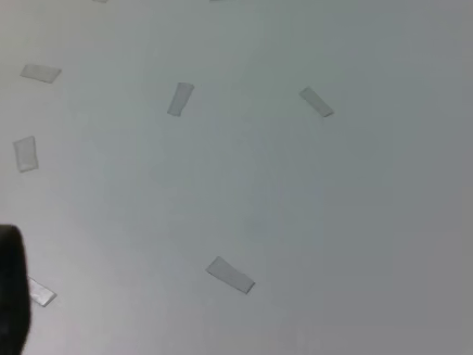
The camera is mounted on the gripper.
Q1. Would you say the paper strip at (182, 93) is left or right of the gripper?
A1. Left, no doubt.

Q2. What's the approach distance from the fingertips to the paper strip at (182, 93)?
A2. Estimated 0.356m.

